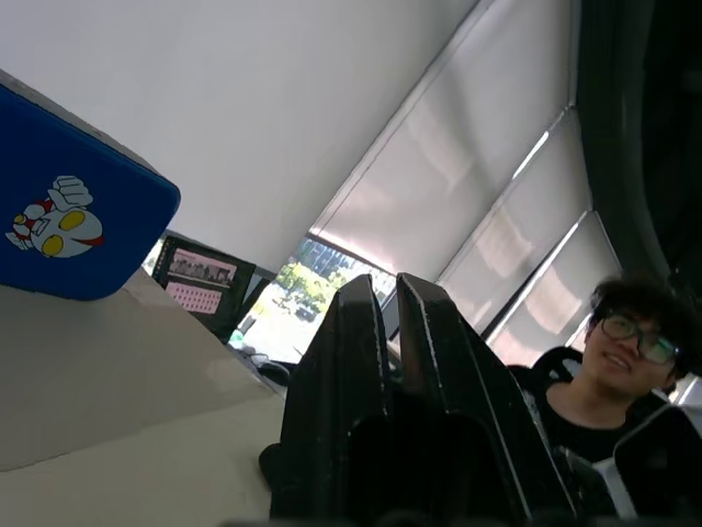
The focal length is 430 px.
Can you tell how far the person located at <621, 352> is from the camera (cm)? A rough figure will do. 87 cm
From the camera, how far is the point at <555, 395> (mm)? 943 mm
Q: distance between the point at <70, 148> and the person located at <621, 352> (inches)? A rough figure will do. 39 in
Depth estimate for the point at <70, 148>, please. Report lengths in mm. 436 mm
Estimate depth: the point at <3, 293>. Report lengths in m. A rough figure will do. 0.45 m
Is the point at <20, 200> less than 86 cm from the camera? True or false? true
